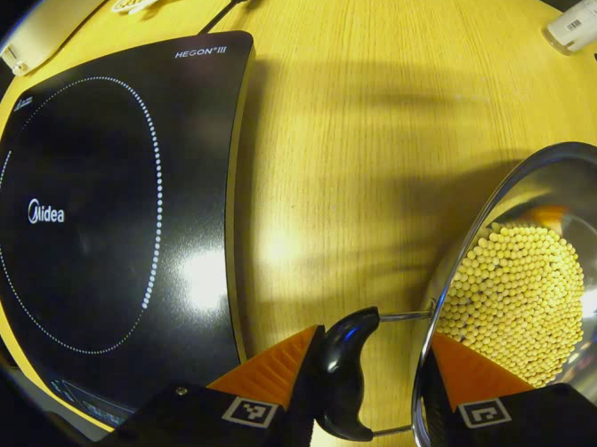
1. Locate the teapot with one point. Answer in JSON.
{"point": null}
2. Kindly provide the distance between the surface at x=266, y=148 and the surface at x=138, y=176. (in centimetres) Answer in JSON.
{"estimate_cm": 8}
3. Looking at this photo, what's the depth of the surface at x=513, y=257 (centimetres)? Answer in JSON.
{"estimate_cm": 16}
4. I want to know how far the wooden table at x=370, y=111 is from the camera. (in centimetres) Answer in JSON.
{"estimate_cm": 18}
